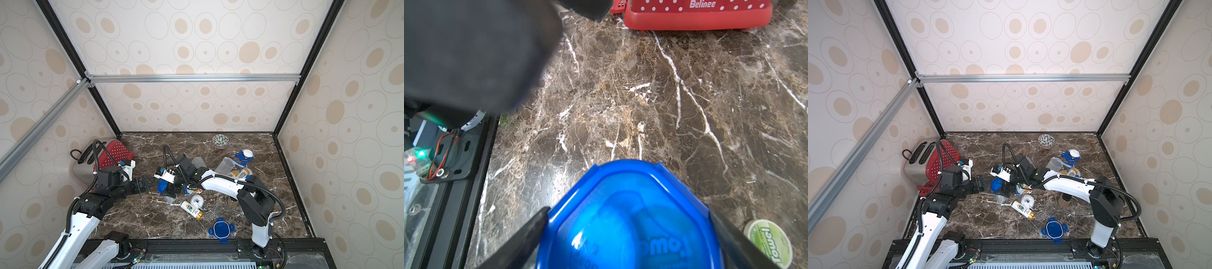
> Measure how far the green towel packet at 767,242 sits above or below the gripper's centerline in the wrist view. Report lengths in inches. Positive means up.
-4.4
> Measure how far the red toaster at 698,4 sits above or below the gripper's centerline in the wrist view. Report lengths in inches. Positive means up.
5.1
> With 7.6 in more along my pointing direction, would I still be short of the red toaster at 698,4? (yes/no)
yes
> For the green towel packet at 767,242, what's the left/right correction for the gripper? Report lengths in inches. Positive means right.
6.2
